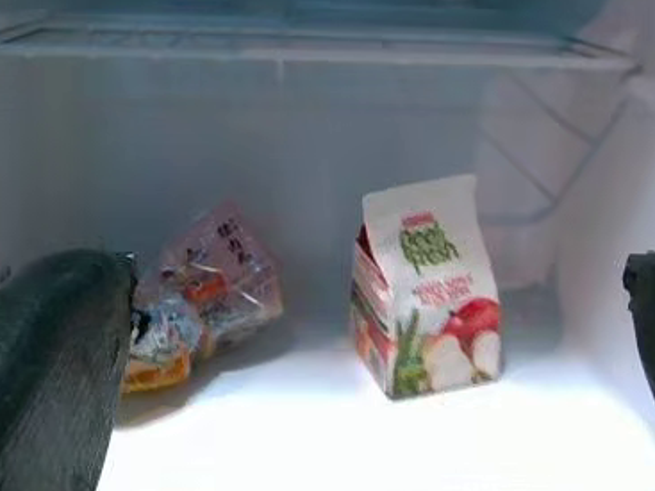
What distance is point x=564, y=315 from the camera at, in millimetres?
459
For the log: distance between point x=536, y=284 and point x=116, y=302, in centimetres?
42.7
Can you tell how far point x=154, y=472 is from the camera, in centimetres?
34.5
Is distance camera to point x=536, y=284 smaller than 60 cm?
Yep.
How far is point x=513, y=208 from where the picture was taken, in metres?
0.481
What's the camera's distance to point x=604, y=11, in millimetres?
400
